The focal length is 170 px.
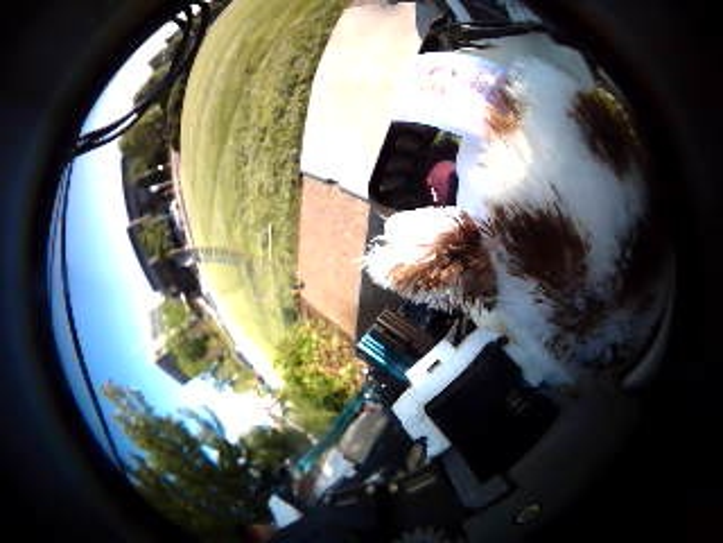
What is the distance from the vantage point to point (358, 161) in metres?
0.381

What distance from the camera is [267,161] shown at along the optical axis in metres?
1.336

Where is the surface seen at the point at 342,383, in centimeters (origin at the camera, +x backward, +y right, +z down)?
(-166.1, -19.7, 126.9)

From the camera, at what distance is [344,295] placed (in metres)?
1.572

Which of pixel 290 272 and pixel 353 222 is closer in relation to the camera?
pixel 353 222

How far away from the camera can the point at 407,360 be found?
0.319 meters

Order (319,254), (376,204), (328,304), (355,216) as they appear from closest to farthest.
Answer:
1. (376,204)
2. (355,216)
3. (319,254)
4. (328,304)

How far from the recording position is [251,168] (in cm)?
153.0

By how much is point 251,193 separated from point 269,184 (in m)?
0.488

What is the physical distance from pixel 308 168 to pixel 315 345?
191.3cm

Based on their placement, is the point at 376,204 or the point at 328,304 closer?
the point at 376,204

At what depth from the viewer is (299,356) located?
1770 millimetres

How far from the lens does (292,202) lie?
1.383 metres

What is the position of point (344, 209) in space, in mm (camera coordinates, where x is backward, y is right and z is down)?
(-1147, -108, -401)

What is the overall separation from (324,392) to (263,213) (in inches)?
81.80

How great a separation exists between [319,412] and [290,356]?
71.7cm

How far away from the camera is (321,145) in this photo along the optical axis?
0.409 metres

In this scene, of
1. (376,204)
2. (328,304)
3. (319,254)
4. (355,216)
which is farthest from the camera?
(328,304)

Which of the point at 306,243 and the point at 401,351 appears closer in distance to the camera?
the point at 401,351

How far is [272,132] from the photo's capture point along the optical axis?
1144 millimetres

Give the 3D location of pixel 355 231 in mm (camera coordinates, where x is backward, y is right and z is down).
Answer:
(-1180, -30, -248)

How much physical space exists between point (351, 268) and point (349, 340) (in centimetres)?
100.5

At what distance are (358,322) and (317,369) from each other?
29.53 inches
